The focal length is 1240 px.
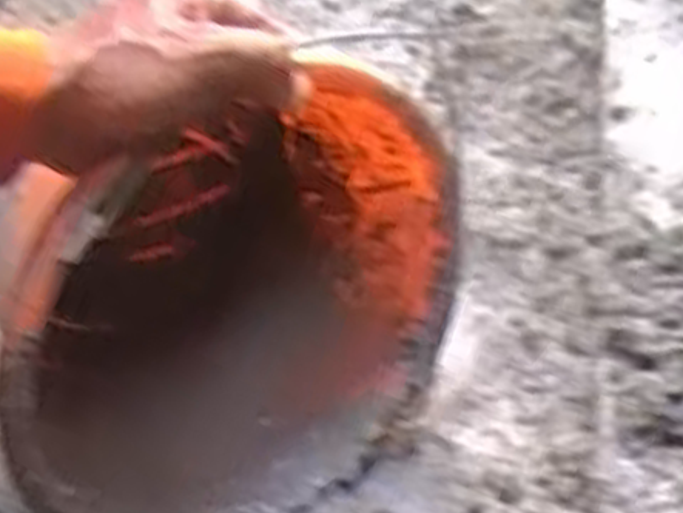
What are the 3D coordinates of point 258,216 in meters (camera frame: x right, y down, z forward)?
(-0.047, -0.023, 0.701)

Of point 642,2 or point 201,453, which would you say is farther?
point 642,2

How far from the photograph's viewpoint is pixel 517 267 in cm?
72.7

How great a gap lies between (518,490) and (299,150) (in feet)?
0.691

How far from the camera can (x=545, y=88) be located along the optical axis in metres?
0.821

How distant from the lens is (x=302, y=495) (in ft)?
2.111

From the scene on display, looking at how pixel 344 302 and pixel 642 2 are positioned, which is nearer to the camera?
pixel 344 302

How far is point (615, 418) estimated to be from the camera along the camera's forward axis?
0.629 meters

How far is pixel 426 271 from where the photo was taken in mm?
648

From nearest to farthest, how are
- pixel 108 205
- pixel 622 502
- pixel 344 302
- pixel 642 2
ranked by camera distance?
pixel 108 205 < pixel 622 502 < pixel 344 302 < pixel 642 2

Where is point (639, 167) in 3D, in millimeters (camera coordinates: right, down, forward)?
(180, -54, 741)

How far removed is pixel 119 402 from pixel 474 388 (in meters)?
0.193

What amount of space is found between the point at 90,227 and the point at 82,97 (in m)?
0.056

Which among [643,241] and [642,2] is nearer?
[643,241]

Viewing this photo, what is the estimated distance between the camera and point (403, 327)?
2.147 feet

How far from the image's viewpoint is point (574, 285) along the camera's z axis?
701mm

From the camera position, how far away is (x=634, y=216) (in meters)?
0.700

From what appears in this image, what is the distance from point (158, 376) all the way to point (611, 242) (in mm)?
263

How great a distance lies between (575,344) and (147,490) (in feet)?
0.786

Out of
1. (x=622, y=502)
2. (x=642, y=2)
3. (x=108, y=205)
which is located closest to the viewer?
(x=108, y=205)

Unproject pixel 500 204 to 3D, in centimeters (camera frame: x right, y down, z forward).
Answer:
(9.8, -3.2, 76.1)

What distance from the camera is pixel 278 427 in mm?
663
